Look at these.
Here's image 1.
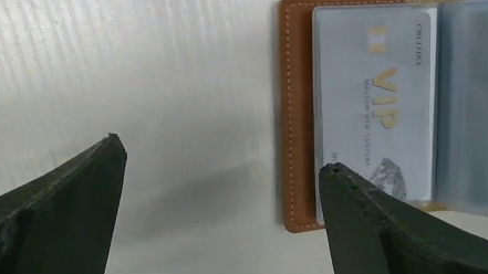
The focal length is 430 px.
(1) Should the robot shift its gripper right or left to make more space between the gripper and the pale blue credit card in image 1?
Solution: left
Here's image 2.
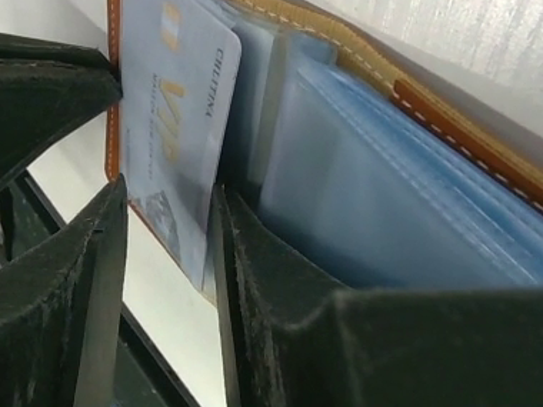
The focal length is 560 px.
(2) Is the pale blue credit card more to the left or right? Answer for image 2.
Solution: left
